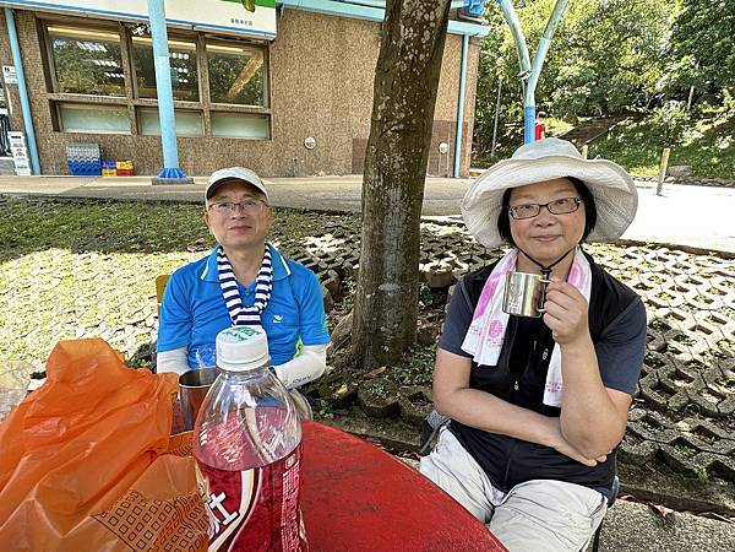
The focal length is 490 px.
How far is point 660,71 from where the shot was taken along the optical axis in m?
22.0

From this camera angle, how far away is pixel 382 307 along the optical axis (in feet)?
9.98

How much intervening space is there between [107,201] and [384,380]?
6109 mm

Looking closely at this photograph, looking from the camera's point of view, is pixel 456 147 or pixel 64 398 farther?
pixel 456 147

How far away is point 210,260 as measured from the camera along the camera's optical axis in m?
2.04

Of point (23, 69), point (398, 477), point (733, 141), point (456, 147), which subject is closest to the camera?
point (398, 477)

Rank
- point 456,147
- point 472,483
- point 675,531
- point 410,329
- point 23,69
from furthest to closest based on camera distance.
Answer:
point 456,147, point 23,69, point 410,329, point 675,531, point 472,483

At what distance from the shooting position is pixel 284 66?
12117 millimetres

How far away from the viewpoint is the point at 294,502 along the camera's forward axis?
0.81 meters

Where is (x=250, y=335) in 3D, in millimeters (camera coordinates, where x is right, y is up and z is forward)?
(-183, -93, 771)

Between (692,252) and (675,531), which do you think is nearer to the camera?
(675,531)

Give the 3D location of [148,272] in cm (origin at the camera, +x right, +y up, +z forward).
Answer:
(-216, 3, 488)

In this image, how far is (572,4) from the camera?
24594 mm

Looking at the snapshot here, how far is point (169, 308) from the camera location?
6.47ft

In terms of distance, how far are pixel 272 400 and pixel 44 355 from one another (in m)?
3.40

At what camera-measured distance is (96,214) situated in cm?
664

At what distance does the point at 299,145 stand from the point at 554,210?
11982 mm

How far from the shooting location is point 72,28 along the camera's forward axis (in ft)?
34.4

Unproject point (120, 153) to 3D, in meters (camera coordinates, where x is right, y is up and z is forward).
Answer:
(-5.64, 2.78, 11.28)

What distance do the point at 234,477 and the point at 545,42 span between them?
39.2 ft

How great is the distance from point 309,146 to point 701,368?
11196 millimetres

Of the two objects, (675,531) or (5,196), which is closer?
(675,531)

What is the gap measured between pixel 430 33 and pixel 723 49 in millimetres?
21001
